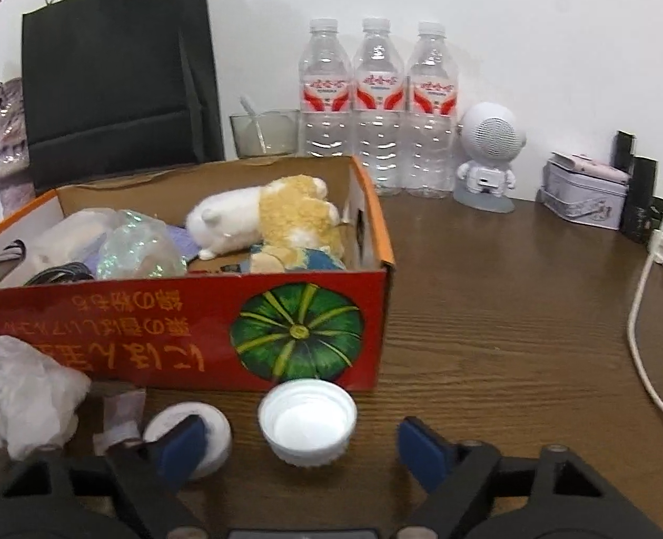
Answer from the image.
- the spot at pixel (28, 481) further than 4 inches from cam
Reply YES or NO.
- NO
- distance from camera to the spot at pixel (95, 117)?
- 15.2 inches
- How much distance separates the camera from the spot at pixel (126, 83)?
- 14.5 inches
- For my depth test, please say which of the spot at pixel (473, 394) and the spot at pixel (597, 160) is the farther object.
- the spot at pixel (597, 160)
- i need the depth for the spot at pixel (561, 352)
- 8.5 inches
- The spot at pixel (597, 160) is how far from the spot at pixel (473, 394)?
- 19.1 inches
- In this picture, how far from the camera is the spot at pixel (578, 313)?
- 10.0 inches
